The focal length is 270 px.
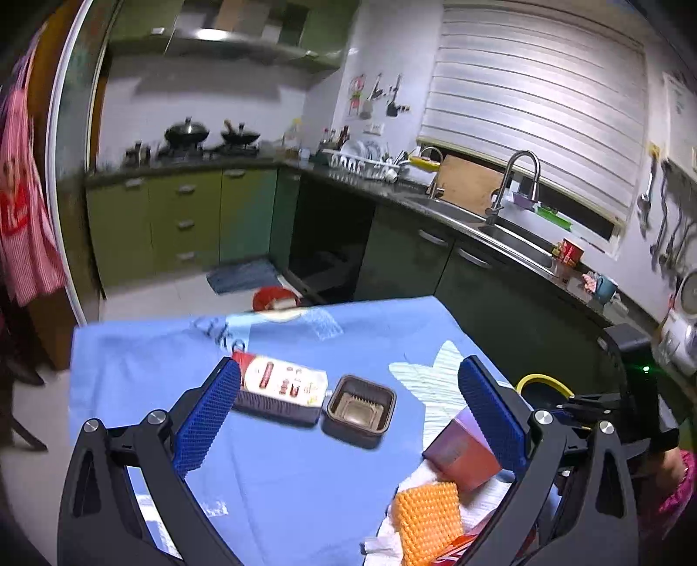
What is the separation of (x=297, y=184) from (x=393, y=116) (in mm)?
826

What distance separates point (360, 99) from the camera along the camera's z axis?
1671mm

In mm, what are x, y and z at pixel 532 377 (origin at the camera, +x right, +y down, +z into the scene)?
(418, 203, 469)

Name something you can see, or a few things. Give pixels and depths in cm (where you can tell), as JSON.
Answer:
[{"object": "stove", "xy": [209, 147]}, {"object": "sink", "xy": [512, 238]}, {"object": "red bowl", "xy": [274, 298], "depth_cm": 135.4}, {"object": "purple box", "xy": [461, 453], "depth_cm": 21.8}, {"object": "tray", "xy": [359, 409], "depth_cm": 30.7}]

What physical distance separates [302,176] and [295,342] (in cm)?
135.5

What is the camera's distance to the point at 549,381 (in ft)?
1.53

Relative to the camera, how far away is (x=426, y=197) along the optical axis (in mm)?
1358

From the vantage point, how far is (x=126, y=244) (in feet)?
3.84

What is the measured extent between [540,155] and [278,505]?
5.500ft

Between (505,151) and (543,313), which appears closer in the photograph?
(543,313)

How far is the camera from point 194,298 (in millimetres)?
1483

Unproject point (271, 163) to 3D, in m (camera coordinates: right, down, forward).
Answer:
(-0.488, -0.817, 1.585)

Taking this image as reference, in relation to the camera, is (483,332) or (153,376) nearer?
(153,376)

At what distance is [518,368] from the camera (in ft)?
2.72

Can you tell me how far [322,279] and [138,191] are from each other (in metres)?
1.23

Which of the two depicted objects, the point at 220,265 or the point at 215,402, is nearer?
the point at 215,402

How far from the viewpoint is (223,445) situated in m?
0.23

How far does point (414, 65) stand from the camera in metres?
1.31
